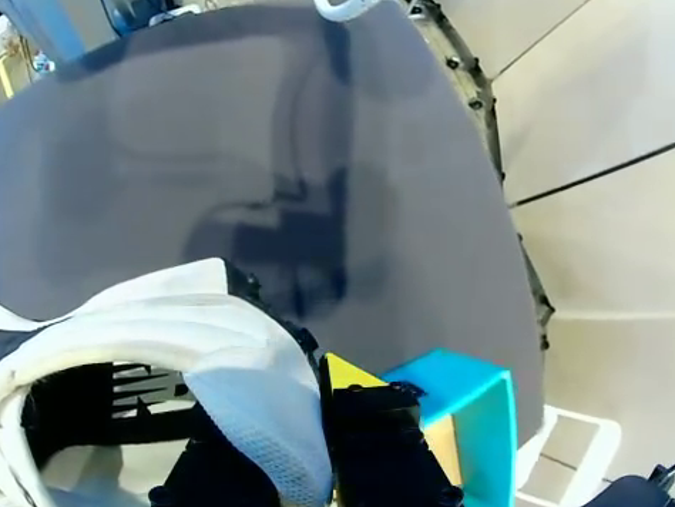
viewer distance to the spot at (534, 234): 1212 mm
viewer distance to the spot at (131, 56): 324 mm
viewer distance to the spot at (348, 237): 386 mm
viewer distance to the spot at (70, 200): 287 mm
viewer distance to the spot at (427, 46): 479 mm
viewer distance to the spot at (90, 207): 296 mm
